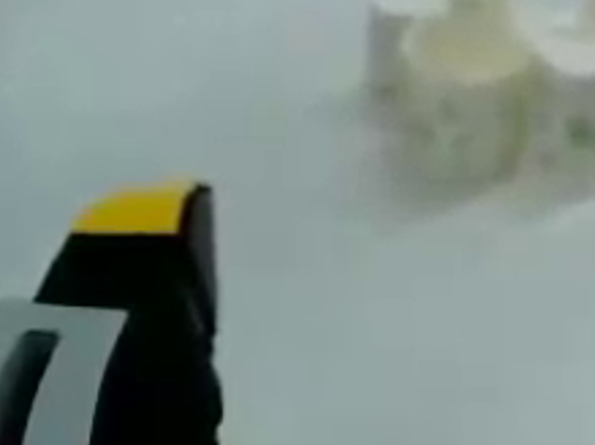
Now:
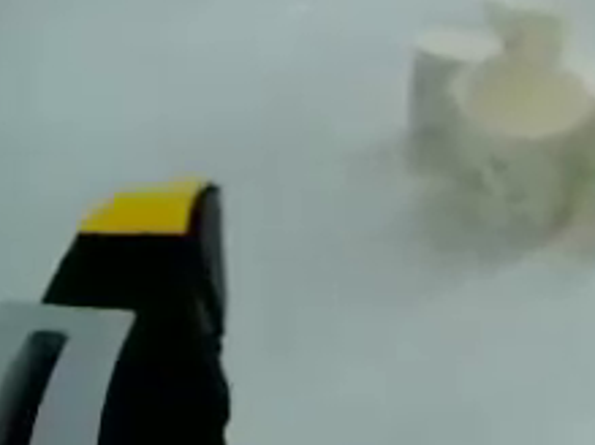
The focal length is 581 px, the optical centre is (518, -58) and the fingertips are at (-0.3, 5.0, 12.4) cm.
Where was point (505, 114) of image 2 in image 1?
[450, 65]
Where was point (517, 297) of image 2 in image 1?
[465, 238]
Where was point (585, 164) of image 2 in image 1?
[526, 112]
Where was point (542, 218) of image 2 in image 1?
[487, 164]
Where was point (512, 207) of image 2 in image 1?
[459, 155]
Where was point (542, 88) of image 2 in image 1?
[488, 44]
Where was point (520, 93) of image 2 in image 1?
[465, 46]
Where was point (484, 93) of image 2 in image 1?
[433, 47]
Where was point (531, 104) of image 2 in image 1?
[475, 55]
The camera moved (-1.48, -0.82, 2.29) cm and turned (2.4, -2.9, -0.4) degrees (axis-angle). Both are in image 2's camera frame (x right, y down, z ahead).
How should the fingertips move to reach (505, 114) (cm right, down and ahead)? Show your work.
Same point in image 1: (450, 65)
Lens distortion: small
Corrected for the turn = (450, 65) rotated by (-2.4, 2.9, 0.4) degrees = (478, 90)
Shift in x = 478 - 505 = -27 px
Pixels from centre = 478 - 518 = -40 px
Depth = (focal length · move right - pixels from centre · move ahead) / shift = (581 · (-1.48) - (-40) · 2.29) / (-27) = (-859.88 - (-91.6)) / (-27) = -768.28 / (-27) = 28.5 cm
Right of the camera ≈ -0.7 cm
Down from the camera ≈ 8.7 cm
From the fingertips = (right, down, depth) - fingertips = (-0.7, 8.7, 28.5) - (-0.3, 5.0, 12.4) = (-0.4, 3.7, 16.1) cm
Between the fingers? no
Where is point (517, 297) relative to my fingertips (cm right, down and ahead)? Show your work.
Same point in image 1: (465, 238)
Lens distortion: too large to triangulate
Depth ≈ 25.1 cm
Right of the camera ≈ 0.0 cm
Down from the camera ≈ 17.7 cm
From the fingertips = (right, down, depth) - fingertips = (0.0, 17.7, 25.1) - (-0.3, 5.0, 12.4) = (0.3, 12.7, 12.7) cm
Between the fingers? no
